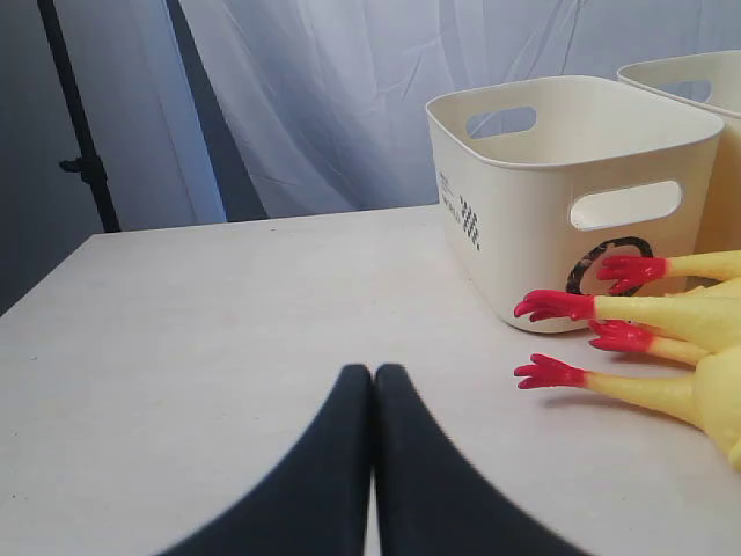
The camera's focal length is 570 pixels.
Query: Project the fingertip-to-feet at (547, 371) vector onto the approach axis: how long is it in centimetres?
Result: Counting only the direction the gripper points, the feet at (547, 371) is ahead of the jaw tips by 22.0 centimetres.
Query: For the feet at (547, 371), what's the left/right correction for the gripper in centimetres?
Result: The left/right displacement of the feet at (547, 371) relative to the tool tip is 11.3 centimetres right.
